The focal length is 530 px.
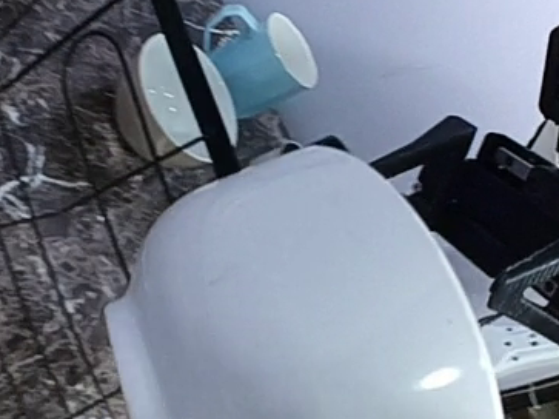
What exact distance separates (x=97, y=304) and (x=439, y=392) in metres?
0.32

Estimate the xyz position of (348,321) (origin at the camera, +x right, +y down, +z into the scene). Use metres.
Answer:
(0.010, 0.016, 0.076)

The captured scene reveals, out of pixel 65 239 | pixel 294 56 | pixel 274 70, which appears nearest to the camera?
pixel 65 239

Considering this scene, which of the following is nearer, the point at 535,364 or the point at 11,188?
the point at 11,188

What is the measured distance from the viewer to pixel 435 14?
632 millimetres

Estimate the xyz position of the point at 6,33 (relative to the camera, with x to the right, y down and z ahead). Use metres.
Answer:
(-0.204, -0.126, 0.342)

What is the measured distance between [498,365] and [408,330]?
0.51m

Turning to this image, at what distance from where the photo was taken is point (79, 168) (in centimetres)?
37.4

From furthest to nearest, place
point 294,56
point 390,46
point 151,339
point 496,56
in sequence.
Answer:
point 390,46 > point 496,56 > point 294,56 > point 151,339

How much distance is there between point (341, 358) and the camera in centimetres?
7.3

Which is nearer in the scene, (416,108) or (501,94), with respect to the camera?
(501,94)

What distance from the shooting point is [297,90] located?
49.5cm

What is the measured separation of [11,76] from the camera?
13.45 inches

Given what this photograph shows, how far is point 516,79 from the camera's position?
621 mm

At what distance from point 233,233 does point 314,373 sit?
0.085 feet

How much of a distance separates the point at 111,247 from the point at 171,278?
1.032 ft

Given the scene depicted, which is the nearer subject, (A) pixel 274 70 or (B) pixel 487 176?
(B) pixel 487 176

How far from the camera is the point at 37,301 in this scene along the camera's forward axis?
0.31m

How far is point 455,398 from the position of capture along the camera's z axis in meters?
0.07

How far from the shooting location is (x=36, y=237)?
0.32m

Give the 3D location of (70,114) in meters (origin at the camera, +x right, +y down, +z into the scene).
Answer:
(-0.162, -0.071, 0.382)

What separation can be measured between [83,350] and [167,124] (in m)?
0.18
